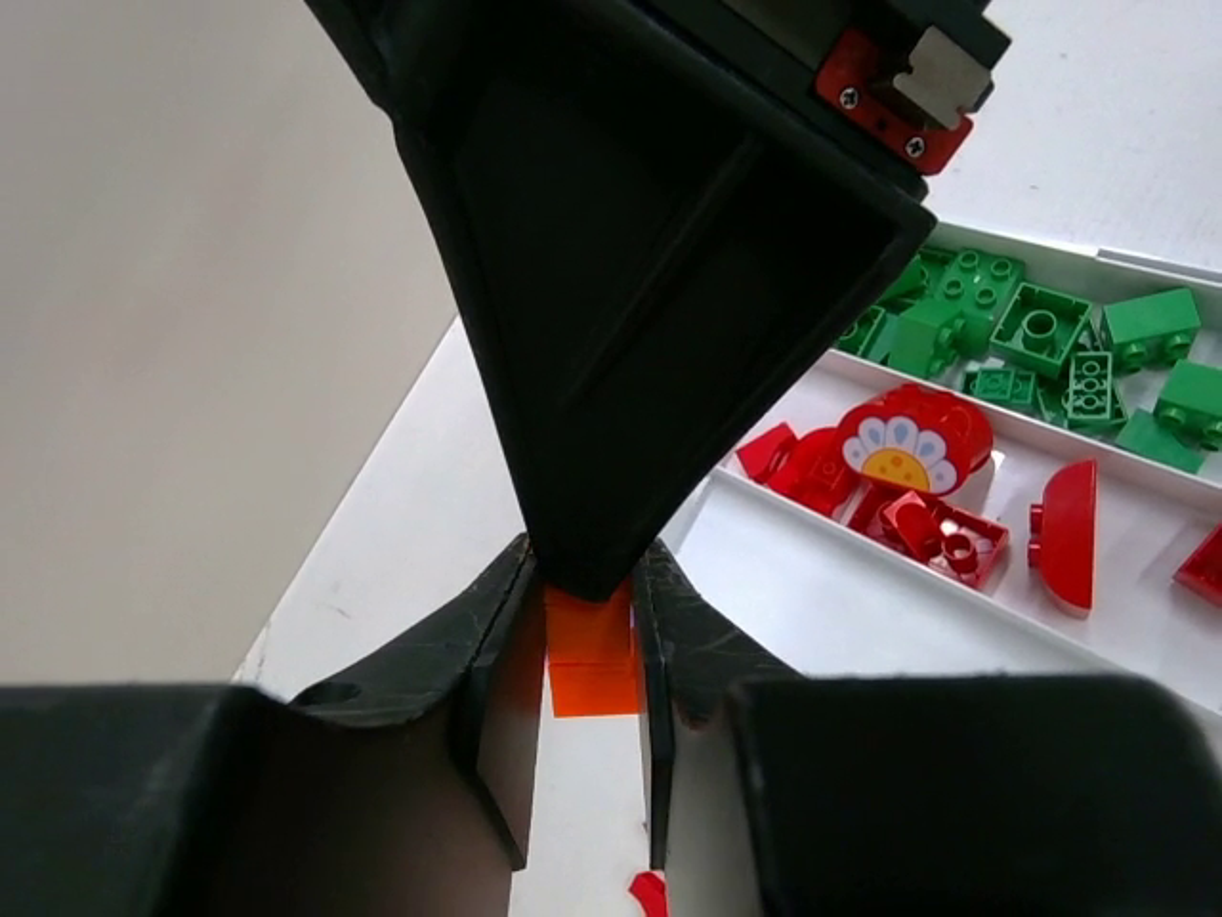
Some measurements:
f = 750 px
**Suppose the image is cut in two down the middle and only the left piece is saved. Is the small dark red lego at column 1058, row 549 in the saved piece?**
no

**Suppose the white tray at column 821, row 593 and a cup placed at the exact middle of the image trade positions. Which way does the cup travel, left or right?**
right

